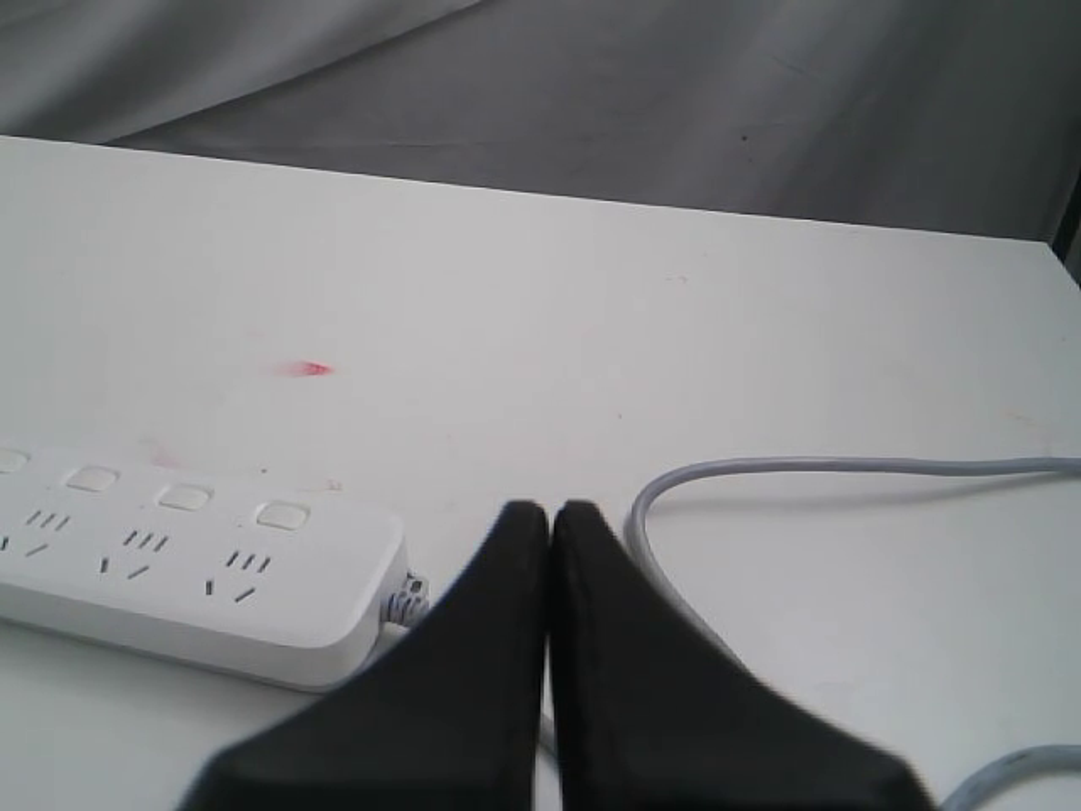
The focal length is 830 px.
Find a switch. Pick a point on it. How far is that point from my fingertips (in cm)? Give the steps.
Where the fingertips would meet: pixel (549, 603), depth ≈ 12.0 cm
Switch: pixel (282, 516), depth ≈ 32.4 cm
Ahead = object depth - fingertip depth = 32.4 - 12.0 = 20.4 cm
Right of the fingertips ≈ -10.0 cm
Down from the fingertips ≈ 2.3 cm
Distance = sqrt(ahead^2 + right^2 + down^2) = sqrt(20.4^2 + (-10.0)^2 + 2.3^2) = 22.8 cm
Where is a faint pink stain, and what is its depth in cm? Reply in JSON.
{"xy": [294, 367], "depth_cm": 46.8}
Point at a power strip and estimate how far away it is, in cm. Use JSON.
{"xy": [242, 578], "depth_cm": 29.8}
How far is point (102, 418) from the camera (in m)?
0.422
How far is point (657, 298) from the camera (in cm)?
55.5
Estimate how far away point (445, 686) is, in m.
0.069
